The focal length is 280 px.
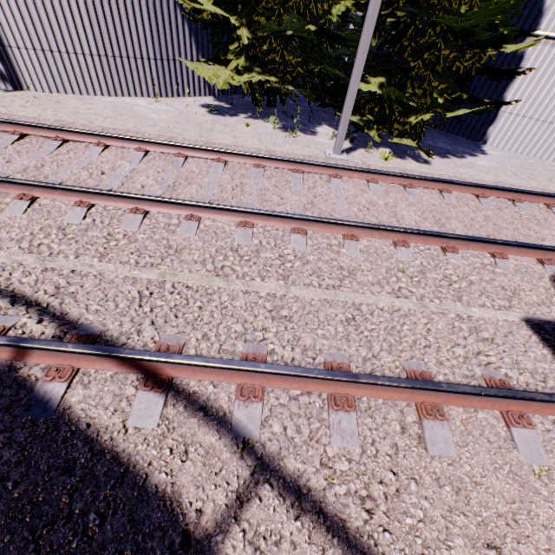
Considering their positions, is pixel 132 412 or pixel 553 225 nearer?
pixel 132 412

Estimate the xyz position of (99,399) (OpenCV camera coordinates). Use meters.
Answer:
(-1.41, 0.96, 2.19)

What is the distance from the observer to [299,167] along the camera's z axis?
563cm

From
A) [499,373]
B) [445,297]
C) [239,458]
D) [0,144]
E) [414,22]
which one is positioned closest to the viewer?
[239,458]

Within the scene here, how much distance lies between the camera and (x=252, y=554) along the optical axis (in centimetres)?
169

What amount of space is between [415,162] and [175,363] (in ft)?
25.5

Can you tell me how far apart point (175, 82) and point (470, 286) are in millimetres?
10033

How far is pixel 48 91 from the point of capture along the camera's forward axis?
791 centimetres

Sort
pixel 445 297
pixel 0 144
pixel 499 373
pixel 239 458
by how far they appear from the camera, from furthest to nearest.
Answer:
pixel 0 144 > pixel 445 297 > pixel 499 373 > pixel 239 458

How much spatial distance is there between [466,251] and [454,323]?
1.58 metres

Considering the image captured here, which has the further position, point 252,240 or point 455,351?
point 252,240

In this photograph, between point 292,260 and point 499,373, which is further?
point 292,260

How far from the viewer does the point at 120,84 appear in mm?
8266

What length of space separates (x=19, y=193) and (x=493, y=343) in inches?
252

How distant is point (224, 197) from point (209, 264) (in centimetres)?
159

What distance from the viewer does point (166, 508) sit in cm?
179

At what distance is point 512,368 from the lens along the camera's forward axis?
285 centimetres

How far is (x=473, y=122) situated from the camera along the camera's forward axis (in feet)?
30.6

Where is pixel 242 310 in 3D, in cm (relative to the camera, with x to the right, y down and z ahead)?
(-39, 36, 307)

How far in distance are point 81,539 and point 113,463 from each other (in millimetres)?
385

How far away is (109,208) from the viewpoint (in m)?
4.01

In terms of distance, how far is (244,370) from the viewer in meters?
2.29

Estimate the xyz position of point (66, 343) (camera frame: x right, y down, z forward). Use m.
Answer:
(-1.72, 0.54, 2.26)
